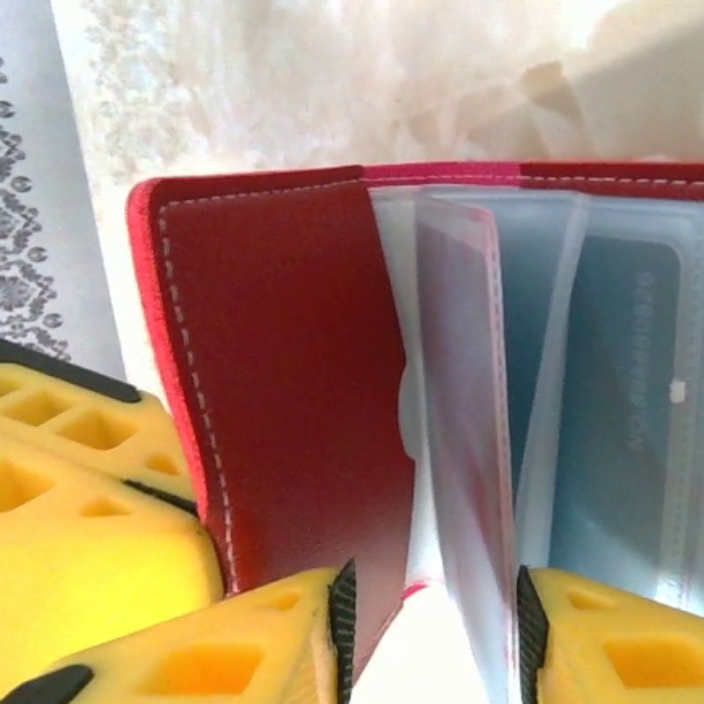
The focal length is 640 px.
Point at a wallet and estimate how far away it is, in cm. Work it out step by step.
Position in the image: (322, 404)
Endpoints: (514, 165), (514, 657)
Size in the image = 657 - 165 = 492 px
True size ≈ 8.4 cm
Depth = focal length · true size / size in the image = 640 · 8.4 / 492 = 10.9 cm
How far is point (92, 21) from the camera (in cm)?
36.5
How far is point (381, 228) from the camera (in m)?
0.12
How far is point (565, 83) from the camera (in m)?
0.10
